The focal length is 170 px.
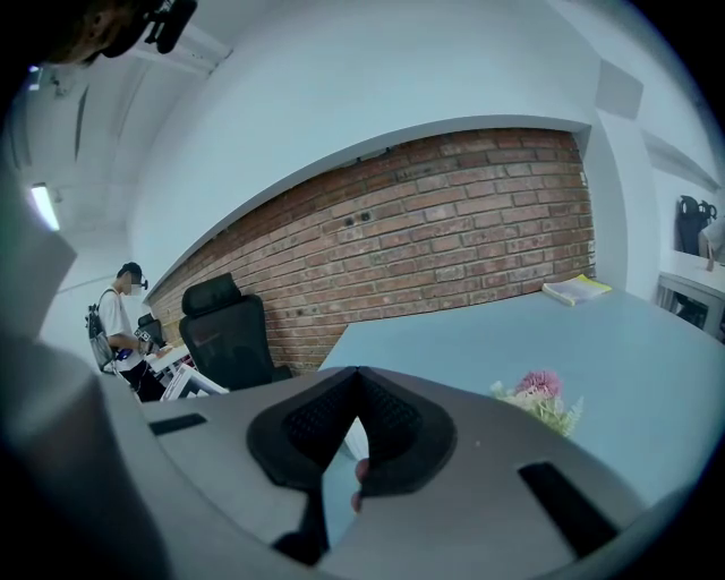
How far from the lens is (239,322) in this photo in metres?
0.785

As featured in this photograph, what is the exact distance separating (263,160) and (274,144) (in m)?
0.082

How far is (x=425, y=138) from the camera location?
51.7 centimetres

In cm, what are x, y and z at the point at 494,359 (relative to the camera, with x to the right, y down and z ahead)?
(33.0, 18.5, 33.8)

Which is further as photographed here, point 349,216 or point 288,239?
point 288,239

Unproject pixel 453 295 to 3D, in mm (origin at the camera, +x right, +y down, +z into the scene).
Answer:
(380, 43, 648)

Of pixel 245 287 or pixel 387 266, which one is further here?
pixel 245 287

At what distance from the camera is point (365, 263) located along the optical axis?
2.351 feet

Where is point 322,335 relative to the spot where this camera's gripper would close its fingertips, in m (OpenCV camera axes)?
(-0.196, 0.220, 0.771)

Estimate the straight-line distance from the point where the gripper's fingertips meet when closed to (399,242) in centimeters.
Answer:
61.5

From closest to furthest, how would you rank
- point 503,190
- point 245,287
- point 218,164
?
point 503,190, point 218,164, point 245,287

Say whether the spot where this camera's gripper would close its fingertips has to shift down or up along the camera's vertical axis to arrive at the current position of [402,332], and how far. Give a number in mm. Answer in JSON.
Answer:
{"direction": "down", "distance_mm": 122}

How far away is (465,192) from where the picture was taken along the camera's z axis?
0.539 m

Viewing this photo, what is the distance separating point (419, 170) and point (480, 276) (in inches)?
18.87

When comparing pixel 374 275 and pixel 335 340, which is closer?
pixel 374 275

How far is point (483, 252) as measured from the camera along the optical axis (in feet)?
1.888

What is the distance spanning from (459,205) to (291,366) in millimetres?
1263

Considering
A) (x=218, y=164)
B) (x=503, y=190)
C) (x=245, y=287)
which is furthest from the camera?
(x=245, y=287)

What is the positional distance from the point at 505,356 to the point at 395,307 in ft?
1.493

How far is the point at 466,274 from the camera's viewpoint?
0.616 metres

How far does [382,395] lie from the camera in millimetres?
81

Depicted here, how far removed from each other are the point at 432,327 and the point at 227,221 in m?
1.101

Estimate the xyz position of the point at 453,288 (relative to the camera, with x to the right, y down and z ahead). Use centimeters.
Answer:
(37.7, 1.5, 64.2)

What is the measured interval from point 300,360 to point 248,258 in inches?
27.23

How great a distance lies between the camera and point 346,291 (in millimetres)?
773

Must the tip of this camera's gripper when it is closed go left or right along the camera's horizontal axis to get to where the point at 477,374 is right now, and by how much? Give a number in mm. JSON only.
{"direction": "right", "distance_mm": 275}

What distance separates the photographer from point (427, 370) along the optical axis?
0.388m
